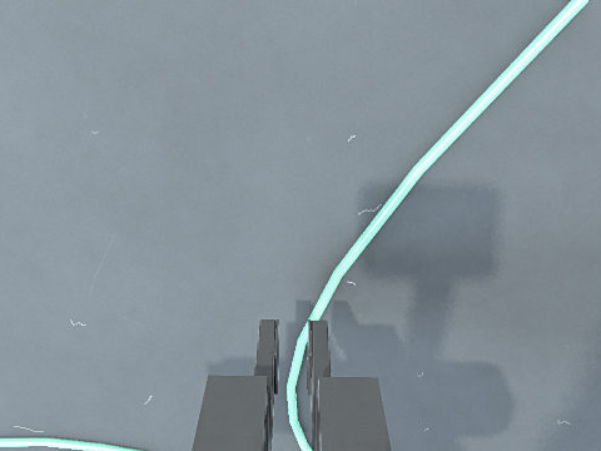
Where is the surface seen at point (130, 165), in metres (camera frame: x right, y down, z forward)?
(-0.062, -0.022, 0.189)

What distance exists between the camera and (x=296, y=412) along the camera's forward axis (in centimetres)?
23.7

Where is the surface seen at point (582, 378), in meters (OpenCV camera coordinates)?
(0.123, 0.067, 0.228)

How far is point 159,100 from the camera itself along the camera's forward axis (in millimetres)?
178

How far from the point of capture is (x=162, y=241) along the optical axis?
7.97 inches

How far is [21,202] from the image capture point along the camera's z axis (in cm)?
19.6

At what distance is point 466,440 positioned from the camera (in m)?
0.25

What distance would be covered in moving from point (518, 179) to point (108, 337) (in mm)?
178

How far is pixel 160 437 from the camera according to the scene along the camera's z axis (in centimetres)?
25.2

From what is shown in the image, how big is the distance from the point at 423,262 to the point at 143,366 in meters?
0.13

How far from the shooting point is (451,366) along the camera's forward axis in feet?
0.74

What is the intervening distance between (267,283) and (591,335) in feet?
0.45

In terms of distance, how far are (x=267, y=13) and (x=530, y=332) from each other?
163mm

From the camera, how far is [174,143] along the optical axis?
18.4 centimetres

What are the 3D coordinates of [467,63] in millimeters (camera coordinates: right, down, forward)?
(54, -53, 170)

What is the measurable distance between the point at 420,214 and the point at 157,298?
0.364 feet

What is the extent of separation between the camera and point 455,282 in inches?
8.16
